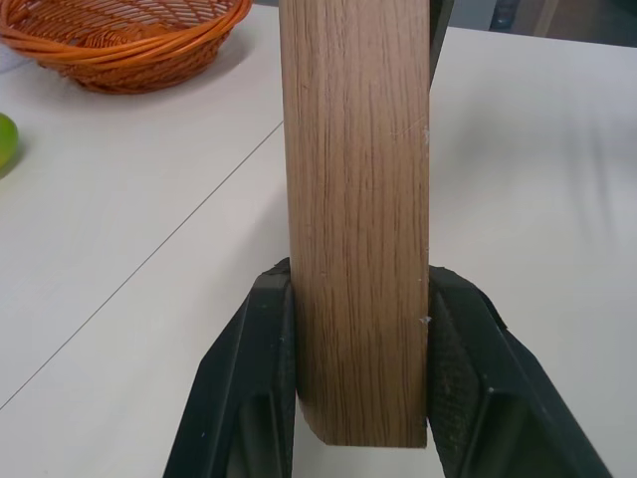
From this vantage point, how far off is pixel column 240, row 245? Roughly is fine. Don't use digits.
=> Twenty-eight centimetres
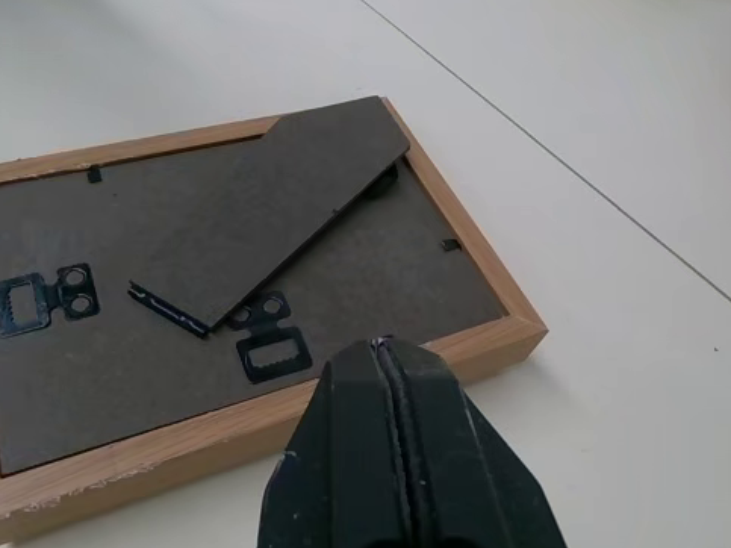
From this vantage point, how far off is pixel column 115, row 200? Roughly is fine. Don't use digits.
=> Nineteen centimetres
